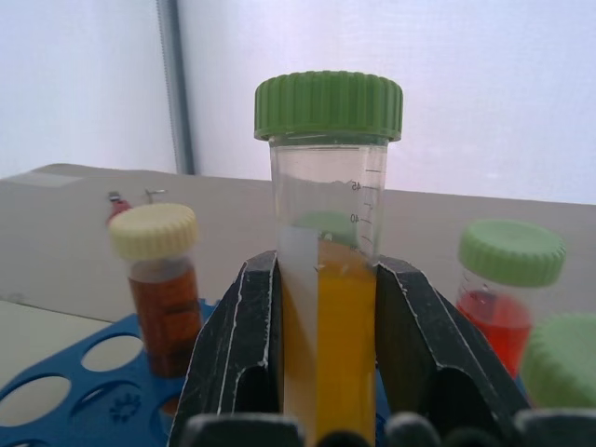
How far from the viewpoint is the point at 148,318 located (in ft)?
0.492

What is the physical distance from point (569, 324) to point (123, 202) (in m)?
0.528

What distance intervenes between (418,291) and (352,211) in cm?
2.0

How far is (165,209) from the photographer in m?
0.155

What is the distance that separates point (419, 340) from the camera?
0.063 m

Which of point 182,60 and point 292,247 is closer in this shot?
point 292,247

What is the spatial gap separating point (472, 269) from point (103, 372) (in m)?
0.155

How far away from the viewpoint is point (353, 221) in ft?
0.250

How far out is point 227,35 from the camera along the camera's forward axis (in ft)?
2.698

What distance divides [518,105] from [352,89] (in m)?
0.781

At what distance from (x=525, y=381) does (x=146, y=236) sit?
129mm

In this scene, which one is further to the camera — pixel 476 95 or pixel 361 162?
pixel 476 95

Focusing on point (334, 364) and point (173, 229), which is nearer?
point (334, 364)

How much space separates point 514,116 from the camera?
27.79 inches

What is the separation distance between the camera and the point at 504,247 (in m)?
0.125

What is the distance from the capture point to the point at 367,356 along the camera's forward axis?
0.084 metres

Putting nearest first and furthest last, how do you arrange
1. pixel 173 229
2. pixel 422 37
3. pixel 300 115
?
pixel 300 115 → pixel 173 229 → pixel 422 37

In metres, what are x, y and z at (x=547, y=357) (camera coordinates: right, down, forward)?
(0.060, 0.032, 0.085)

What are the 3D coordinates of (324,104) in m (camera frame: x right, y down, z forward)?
(0.006, -0.022, 0.069)

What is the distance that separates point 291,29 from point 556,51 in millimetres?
503

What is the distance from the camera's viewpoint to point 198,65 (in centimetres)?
86.7

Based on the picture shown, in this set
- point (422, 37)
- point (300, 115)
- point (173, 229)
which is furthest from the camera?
point (422, 37)

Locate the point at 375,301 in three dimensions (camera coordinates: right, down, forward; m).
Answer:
(0.019, 0.019, 0.087)
